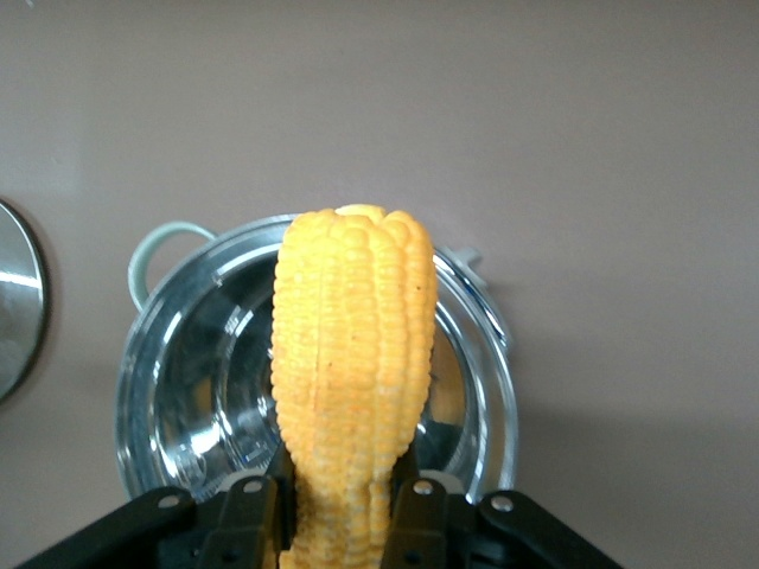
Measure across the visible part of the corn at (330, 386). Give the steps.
Actual size ≈ 4.4 cm
Edge pixels: (273, 384), (427, 391)
Apparent size = sqrt((427 - 273)^2 + (391 - 384)^2) = 154 px
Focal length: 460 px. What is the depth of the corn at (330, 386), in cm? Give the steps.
Depth = focal length * actual size / apparent size = 460 * 4.4 / 154 = 13.1 cm
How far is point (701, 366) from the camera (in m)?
0.346
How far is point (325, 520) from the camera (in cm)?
12.3
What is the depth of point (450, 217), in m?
0.384
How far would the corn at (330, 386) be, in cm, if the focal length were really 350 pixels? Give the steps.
Depth = focal length * actual size / apparent size = 350 * 4.4 / 154 = 10.0 cm
